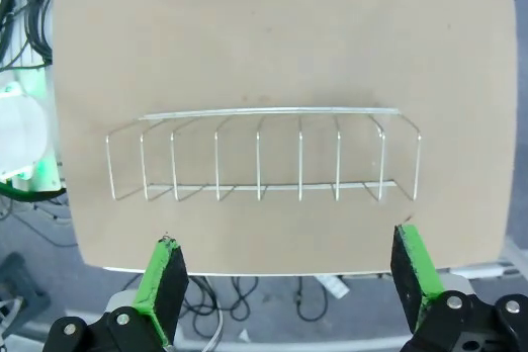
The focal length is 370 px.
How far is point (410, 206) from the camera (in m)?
0.43
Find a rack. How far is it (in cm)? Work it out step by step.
Pixel: (319, 123)
Endpoints: (263, 108), (263, 199)
Apparent span = 199 − 108 = 91 px
Physical span ≈ 10.7 cm
Depth = focal length × physical span / apparent span = 370 × 10.7 / 91 = 43.5 cm
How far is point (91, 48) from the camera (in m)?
0.40
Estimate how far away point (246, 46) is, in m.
0.40
